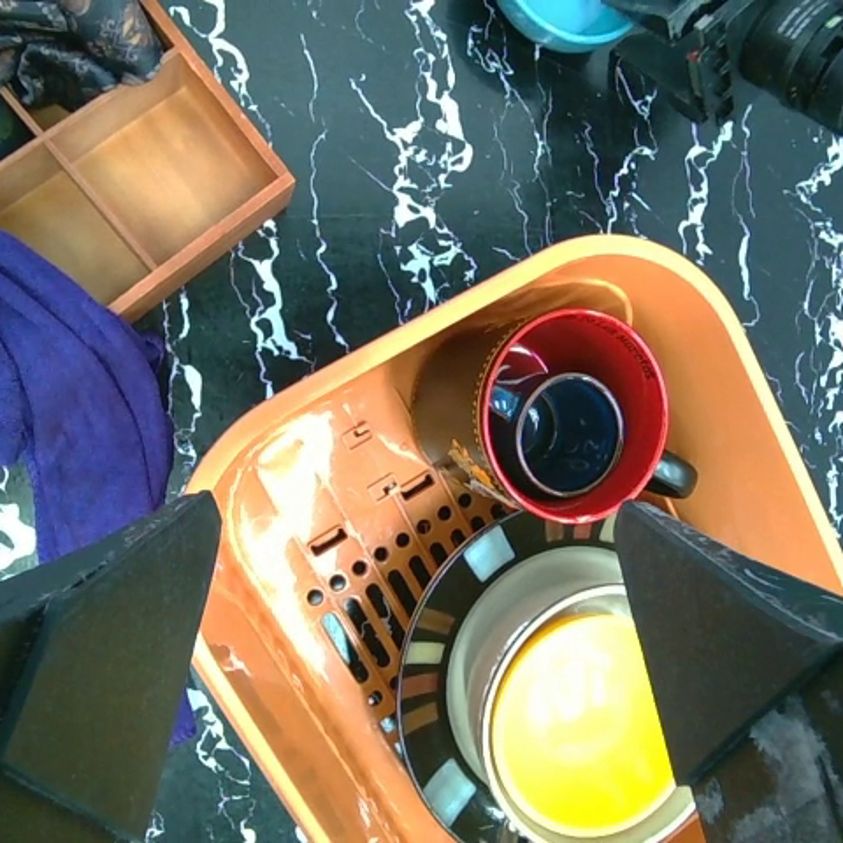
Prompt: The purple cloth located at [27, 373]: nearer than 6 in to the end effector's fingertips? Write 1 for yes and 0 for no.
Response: 0

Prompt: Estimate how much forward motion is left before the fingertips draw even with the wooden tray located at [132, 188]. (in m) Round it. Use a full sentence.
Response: The along-axis distance from the fingertips to the wooden tray located at [132, 188] works out to 0.28 m.

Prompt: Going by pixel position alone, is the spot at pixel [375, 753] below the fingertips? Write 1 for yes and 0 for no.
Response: 1.

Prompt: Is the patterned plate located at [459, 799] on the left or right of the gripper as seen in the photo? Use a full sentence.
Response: To bring the tool in line with the patterned plate located at [459, 799], nudge it right.

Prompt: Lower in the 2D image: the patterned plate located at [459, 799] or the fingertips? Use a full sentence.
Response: In the 2D image, the patterned plate located at [459, 799] appears lower than the fingertips.

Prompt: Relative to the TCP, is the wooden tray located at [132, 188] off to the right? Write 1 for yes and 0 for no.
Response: 0

